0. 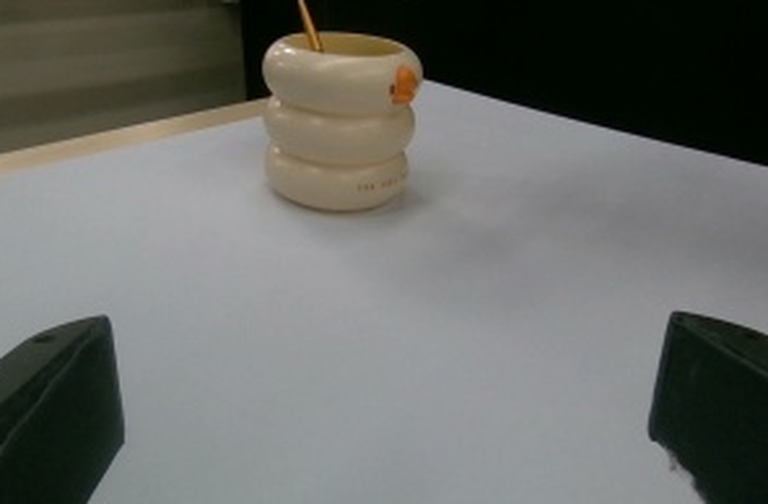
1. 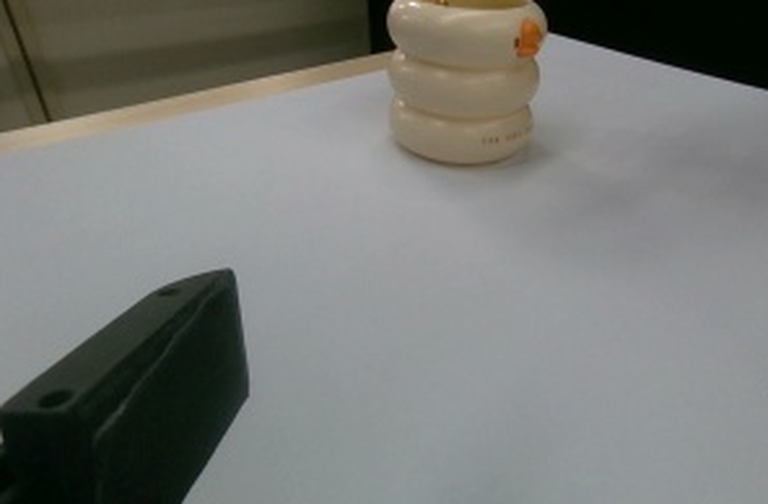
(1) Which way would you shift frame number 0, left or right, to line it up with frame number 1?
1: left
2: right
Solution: 2
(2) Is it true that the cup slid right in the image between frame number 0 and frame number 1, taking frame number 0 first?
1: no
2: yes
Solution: 2
